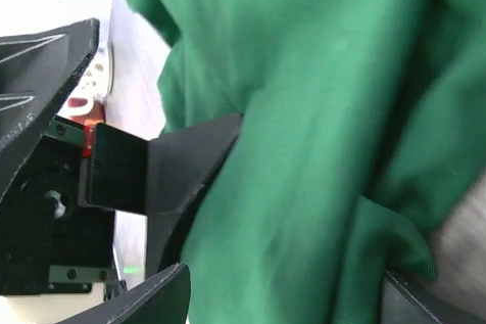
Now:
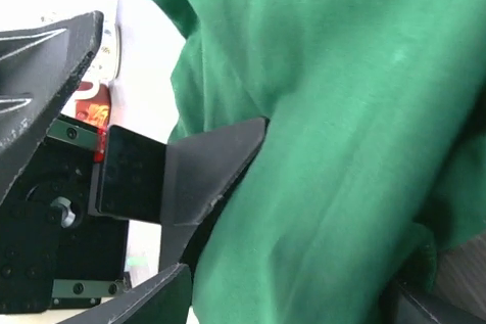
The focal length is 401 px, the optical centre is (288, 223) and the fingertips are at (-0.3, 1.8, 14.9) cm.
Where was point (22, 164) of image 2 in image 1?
[27, 154]
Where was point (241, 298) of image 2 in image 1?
[222, 277]
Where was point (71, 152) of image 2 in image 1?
[60, 148]
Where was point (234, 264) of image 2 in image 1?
[216, 247]
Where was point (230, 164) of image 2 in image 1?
[209, 155]
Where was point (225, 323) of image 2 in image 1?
[207, 299]
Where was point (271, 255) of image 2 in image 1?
[250, 239]
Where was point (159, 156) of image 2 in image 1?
[142, 151]
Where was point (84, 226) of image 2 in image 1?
[74, 217]
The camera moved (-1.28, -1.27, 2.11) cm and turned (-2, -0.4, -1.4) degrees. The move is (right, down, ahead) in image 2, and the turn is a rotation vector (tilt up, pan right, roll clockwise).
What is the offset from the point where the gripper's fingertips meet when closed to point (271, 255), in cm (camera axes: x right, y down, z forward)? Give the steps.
In image 1: (250, 239)
Lens distortion: small
Corrected for the turn = (250, 239) rotated by (2, 0.4, 1.4) degrees = (253, 224)
Disparity in y = 224 - 255 = -31 px
Pixels from centre = 224 - 223 = 1 px
Depth = (focal length * move down - pixels from centre * move ahead) / disparity = (401 * (-1.27) - 1 * 2.11) / (-31) = (-509.27 - 2.11) / (-31) = -511.38 / (-31) = 16.5 cm
Right of the camera = (x - centre x) * depth / focal length = (271 - 288) * 16.5 / 401 = -0.7 cm
Down from the camera = (y - centre y) * depth / focal length = (255 - 223) * 16.5 / 401 = 1.3 cm
Offset = (right, down, depth) - fingertips = (-0.7, 1.3, 16.5) - (-0.3, 1.8, 14.9) = (-0.4, -0.5, 1.6) cm
Would the fingertips close on that exact spot? maybe
